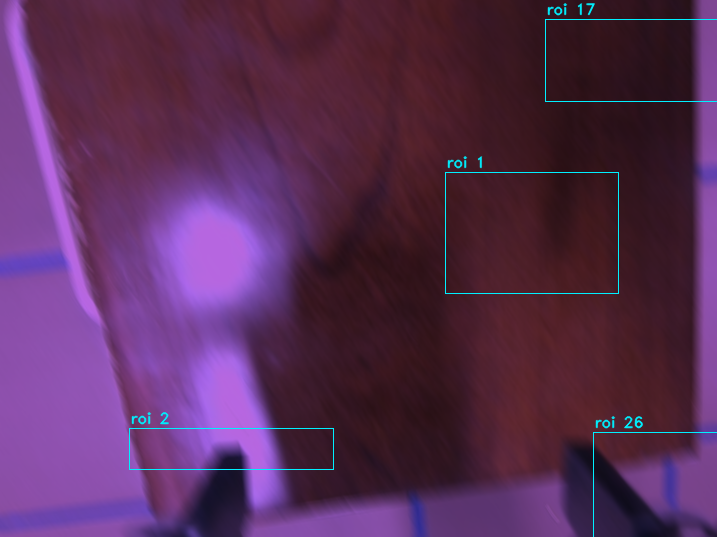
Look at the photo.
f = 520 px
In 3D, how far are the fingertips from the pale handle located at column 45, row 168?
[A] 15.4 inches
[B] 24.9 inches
A
